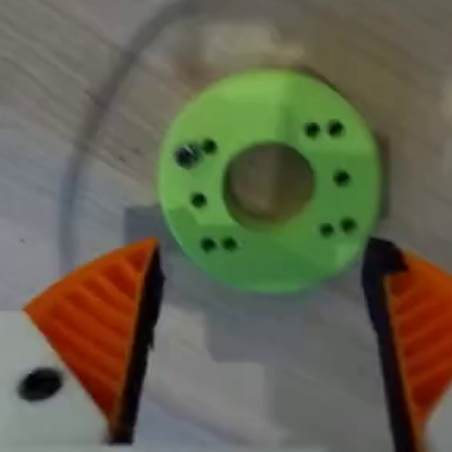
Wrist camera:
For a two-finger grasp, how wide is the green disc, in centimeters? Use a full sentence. The green disc is approximately 9 cm in width.
